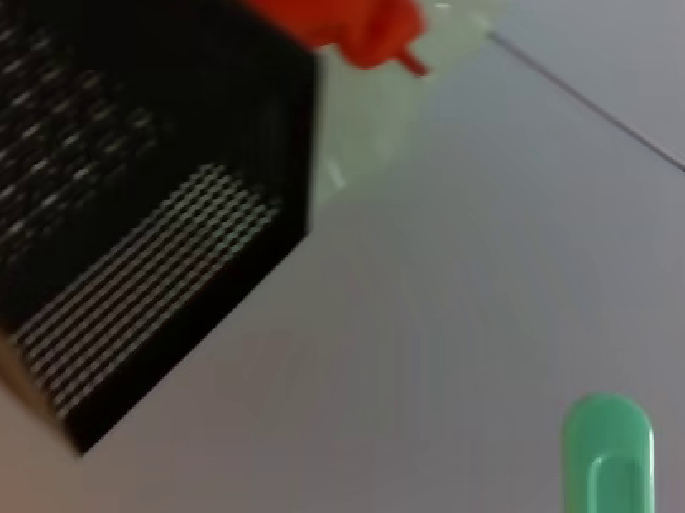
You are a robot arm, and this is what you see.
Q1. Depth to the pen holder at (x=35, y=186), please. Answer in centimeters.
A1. about 15.9 cm

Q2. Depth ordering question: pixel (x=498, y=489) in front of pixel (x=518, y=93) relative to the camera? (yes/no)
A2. yes

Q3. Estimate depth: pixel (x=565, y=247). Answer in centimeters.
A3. about 46.2 cm

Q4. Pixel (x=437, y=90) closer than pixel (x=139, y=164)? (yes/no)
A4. no

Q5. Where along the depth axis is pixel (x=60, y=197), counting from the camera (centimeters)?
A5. about 15.8 cm

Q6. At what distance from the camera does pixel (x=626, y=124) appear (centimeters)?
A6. about 50.6 cm

